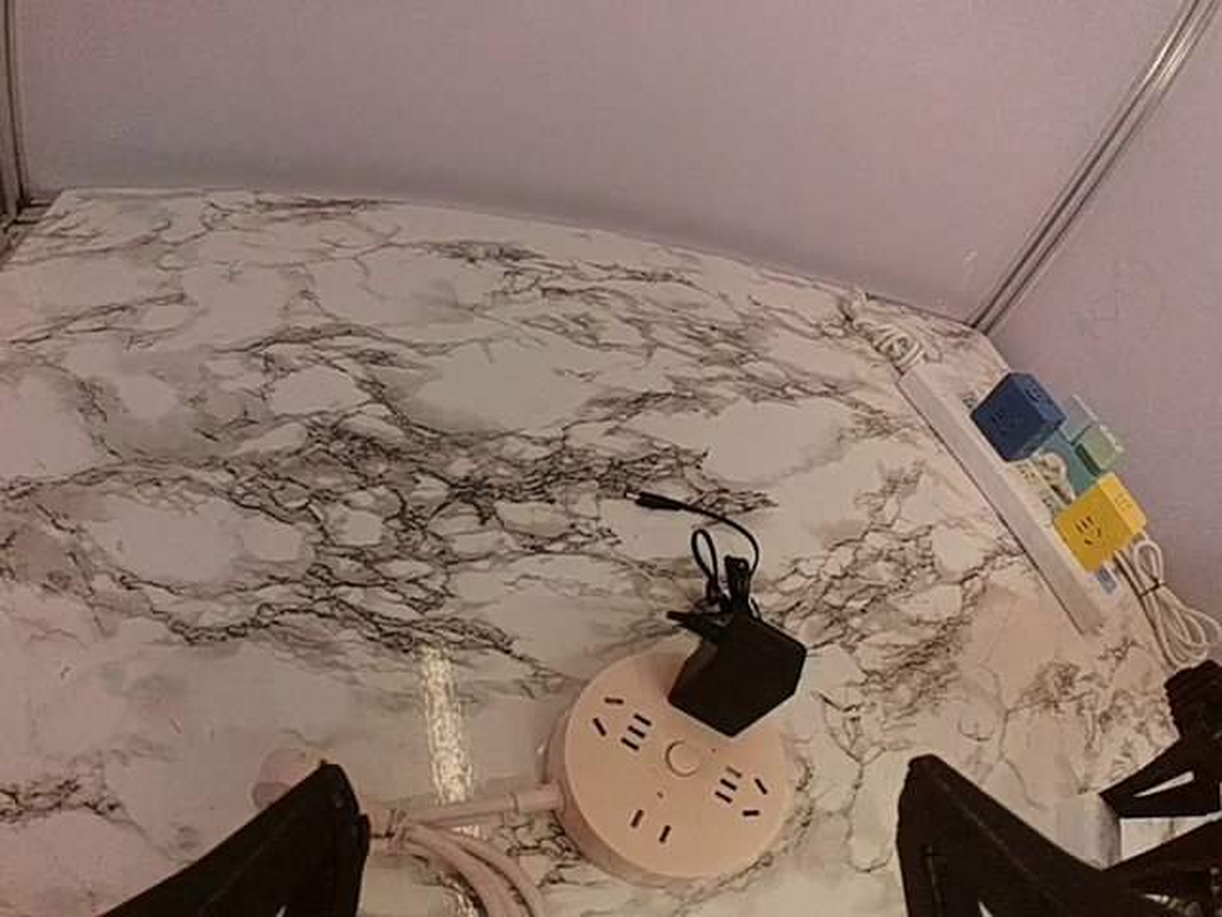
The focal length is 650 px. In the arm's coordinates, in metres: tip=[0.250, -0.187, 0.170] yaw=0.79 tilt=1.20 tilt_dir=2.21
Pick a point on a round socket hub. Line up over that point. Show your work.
Round socket hub: at (659, 803)
Where the gripper would land: (477, 887)
Gap right in the image ≈ 0.065 m
Gap up in the image ≈ 0.036 m
Image right, in the arm's axes = (cos(yaw), sin(yaw)) = (cos(0.79), sin(0.79)) = (0.704, 0.710)
Image up, in the arm's axes = (-sin(yaw), cos(yaw)) = (-0.710, 0.704)
Move = gap right · image right + gap up · image up = 0.065 · (0.704, 0.710) + 0.036 · (-0.710, 0.704) = (0.020, 0.071) m
New position = tip + move = (0.250, -0.187) + (0.020, 0.071) = (0.270, -0.116) m
Distance to move = √(0.020² + 0.071²) = 0.074 m
Lined up already (within 0.02 m)? 0.074 ≥ 0.02, so no
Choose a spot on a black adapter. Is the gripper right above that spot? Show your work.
Black adapter: at (736, 671)
Where the gripper would land: (477, 887)
Gap right in the image ≈ 0.080 m
Gap up in the image ≈ 0.080 m
Image right, in the arm's axes = (cos(yaw), sin(yaw)) = (cos(0.79), sin(0.79)) = (0.704, 0.710)
Image up, in the arm's axes = (-sin(yaw), cos(yaw)) = (-0.710, 0.704)
Move = gap right · image right + gap up · image up = 0.080 · (0.704, 0.710) + 0.080 · (-0.710, 0.704) = (0.000, 0.113) m
New position = tip + move = (0.250, -0.187) + (0.000, 0.113) = (0.250, -0.074) m
Distance to move = √(0.000² + 0.113²) = 0.113 m
Lined up (within 0.02 m)? 0.113 ≥ 0.02, so no
